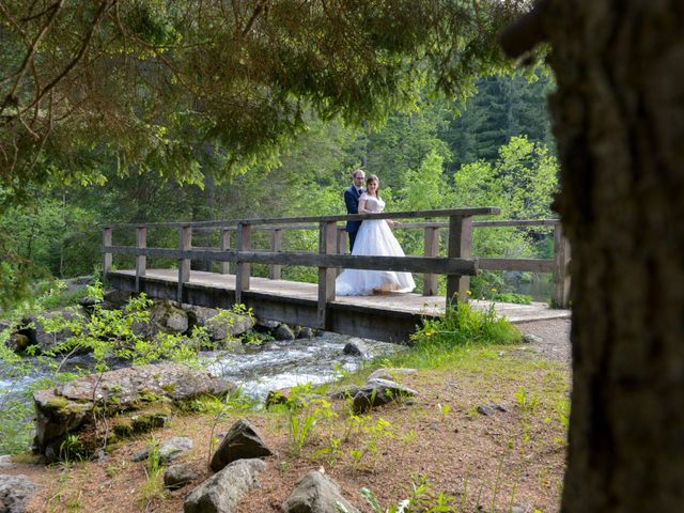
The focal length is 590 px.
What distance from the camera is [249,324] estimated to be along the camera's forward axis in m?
14.2

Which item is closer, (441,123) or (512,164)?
(512,164)

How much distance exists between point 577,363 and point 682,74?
0.38 meters

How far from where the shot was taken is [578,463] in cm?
76

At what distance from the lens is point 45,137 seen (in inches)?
184

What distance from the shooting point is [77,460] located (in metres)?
4.05

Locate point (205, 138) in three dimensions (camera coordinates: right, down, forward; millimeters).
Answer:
(-1317, -1141, 5672)

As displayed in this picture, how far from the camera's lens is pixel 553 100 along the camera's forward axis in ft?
2.63

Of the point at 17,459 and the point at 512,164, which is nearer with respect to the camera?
the point at 17,459

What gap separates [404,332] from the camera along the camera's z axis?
7.18m

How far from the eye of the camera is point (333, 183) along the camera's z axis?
94.8ft

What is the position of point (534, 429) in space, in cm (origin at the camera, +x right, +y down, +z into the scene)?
(116, 104, 353)

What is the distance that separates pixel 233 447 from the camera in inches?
127

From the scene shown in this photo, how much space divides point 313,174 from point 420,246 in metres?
6.02

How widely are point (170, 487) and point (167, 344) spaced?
2.63 meters

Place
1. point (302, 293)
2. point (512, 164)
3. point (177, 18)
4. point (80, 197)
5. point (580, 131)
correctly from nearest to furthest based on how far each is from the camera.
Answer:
point (580, 131) < point (177, 18) < point (302, 293) < point (80, 197) < point (512, 164)

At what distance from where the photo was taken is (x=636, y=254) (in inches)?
25.5

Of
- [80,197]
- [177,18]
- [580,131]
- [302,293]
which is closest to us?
[580,131]

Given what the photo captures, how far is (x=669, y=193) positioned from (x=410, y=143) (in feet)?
112

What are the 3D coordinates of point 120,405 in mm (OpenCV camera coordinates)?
(-1675, 1126, 4434)

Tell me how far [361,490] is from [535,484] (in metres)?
0.90

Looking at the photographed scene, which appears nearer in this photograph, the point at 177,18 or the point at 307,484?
the point at 307,484

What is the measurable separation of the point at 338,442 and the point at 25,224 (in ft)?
72.6
